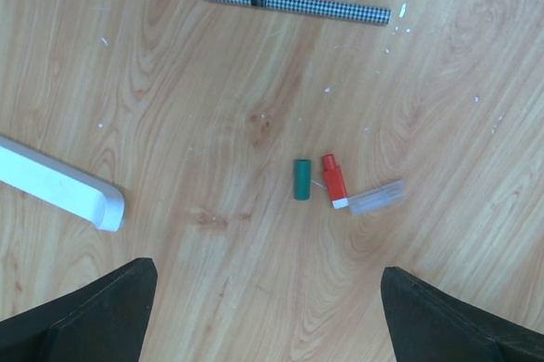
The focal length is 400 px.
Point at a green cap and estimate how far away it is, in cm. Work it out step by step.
Location: (302, 164)
Endpoints: (302, 159), (302, 200)
Span in pixels = 200 - 159 = 41 px
Physical span ≈ 3.1 cm
Depth = focal length · physical span / span in pixels = 400 · 3.1 / 41 = 30.2 cm
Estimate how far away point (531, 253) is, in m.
0.301
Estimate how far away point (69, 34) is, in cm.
31.0
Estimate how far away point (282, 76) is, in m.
0.294
